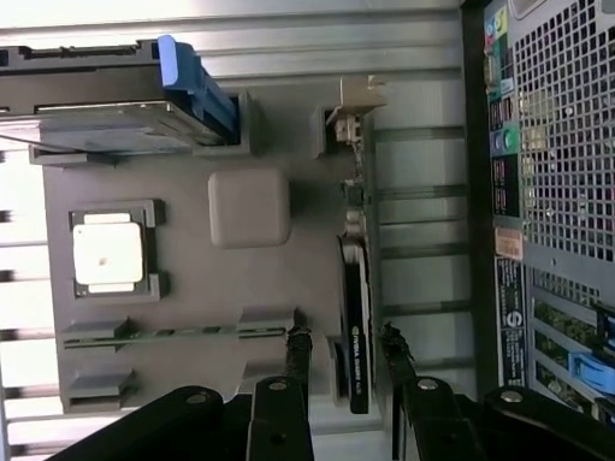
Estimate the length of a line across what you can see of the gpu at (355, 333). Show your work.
True size: about 9.3 cm
Endpoints: (352, 235), (359, 412)
Apparent size = sqrt((359 - 352)^2 + (412 - 235)^2) = 177 px
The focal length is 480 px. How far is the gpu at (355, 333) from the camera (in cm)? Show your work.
Distance = focal length * true size / apparent size = 480 * 9.3 / 177 = 25.2 cm
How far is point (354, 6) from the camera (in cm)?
31.6
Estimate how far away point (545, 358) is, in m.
0.29
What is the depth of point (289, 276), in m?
0.32
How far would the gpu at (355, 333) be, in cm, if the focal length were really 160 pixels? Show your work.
Distance = focal length * true size / apparent size = 160 * 9.3 / 177 = 8.4 cm
